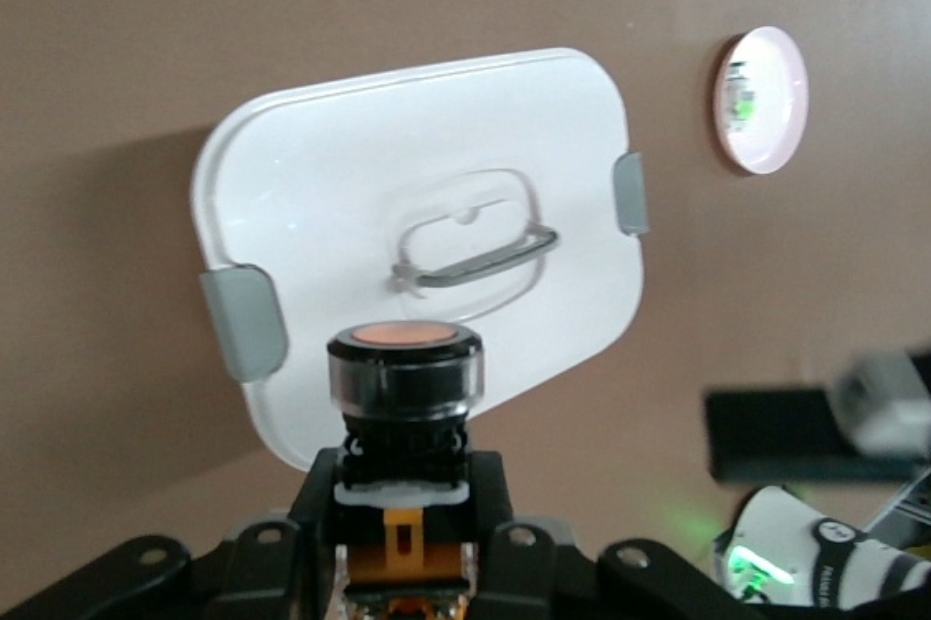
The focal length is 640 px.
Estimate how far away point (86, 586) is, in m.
0.105
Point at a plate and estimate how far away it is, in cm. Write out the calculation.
Location: (761, 81)
Edge pixels: (761, 27), (761, 172)
Size in pixels = 172 - 27 = 145 px
Physical size ≈ 18.3 cm
Depth = focal length · physical size / size in pixels = 640 · 18.3 / 145 = 80.8 cm
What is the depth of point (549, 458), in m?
0.705
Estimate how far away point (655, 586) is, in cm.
10.3
